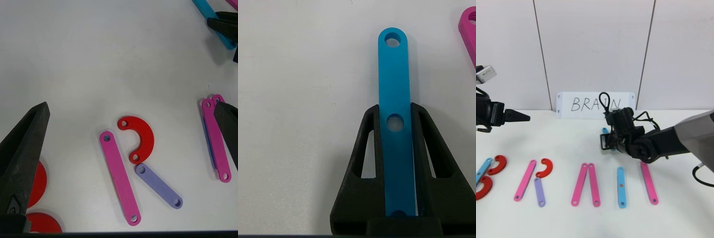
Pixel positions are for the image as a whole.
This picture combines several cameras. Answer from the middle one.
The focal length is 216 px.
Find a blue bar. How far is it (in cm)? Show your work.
Position in the image: (393, 76)
Opposite edges: (390, 27), (401, 211)
Size in pixels = sqrt((401 - 390)^2 + (211 - 27)^2) = 184 px
Actual size ≈ 10.4 cm
Distance = focal length * actual size / size in pixels = 216 * 10.4 / 184 = 12.2 cm
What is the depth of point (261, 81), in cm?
13.7
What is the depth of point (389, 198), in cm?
11.3
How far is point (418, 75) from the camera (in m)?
0.130
